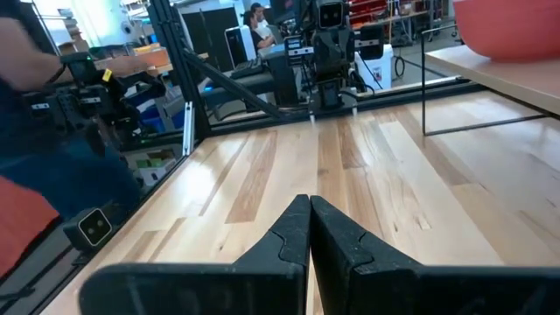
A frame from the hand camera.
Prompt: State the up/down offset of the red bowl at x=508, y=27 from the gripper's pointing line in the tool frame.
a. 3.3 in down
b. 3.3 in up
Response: b

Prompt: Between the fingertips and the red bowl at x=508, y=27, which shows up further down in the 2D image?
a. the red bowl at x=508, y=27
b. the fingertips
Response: b

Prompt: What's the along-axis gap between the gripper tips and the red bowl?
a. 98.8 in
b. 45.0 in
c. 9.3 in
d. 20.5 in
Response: c

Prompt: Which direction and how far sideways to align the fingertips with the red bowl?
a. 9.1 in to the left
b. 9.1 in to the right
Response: b

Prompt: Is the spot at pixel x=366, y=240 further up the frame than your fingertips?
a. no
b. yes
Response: a

